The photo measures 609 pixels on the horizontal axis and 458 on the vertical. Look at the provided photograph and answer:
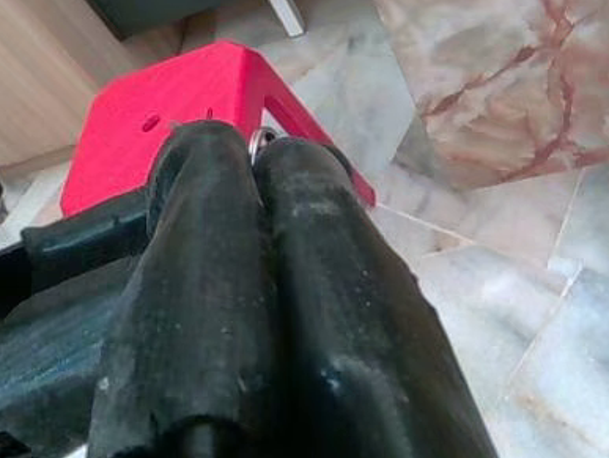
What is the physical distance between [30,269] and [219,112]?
0.602 metres

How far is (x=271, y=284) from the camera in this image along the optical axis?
6.6cm

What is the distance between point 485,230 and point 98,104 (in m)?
0.619

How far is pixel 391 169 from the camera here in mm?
1194

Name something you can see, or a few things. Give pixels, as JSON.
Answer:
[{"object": "thin metal ring", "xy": [263, 136]}]

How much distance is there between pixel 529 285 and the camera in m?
0.957

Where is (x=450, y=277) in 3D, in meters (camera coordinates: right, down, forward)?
(0.220, 0.071, 1.017)

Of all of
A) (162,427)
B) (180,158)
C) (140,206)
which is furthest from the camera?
(140,206)

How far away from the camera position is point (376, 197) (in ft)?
3.847

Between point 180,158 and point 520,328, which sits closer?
point 180,158

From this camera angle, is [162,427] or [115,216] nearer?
[162,427]

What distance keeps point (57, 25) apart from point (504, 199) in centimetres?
92.0

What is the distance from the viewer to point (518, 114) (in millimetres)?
688

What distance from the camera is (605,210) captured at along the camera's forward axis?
38.16 inches

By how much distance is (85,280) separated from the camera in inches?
4.21

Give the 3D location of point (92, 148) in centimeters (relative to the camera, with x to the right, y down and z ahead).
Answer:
(-27.7, -10.4, 80.1)

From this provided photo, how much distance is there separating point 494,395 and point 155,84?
1.992 ft

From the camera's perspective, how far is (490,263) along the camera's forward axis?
100.1cm
